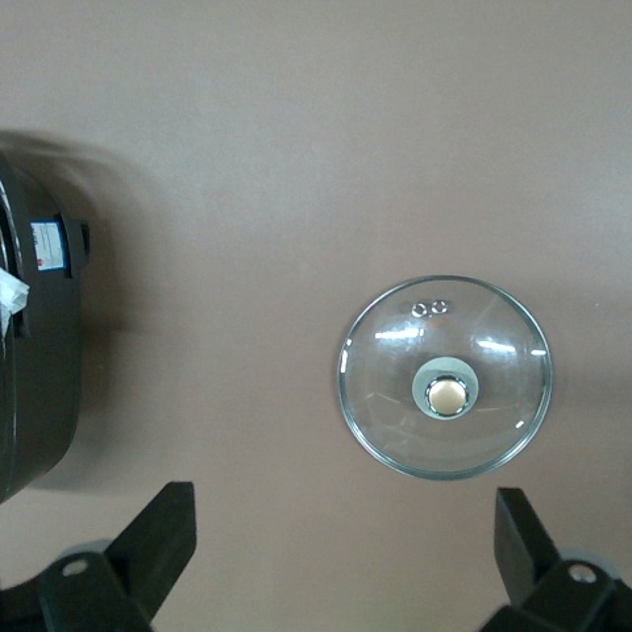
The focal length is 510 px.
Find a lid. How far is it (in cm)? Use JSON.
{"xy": [445, 365], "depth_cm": 55.0}
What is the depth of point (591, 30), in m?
0.51
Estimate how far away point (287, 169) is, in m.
0.55
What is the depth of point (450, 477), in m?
0.60
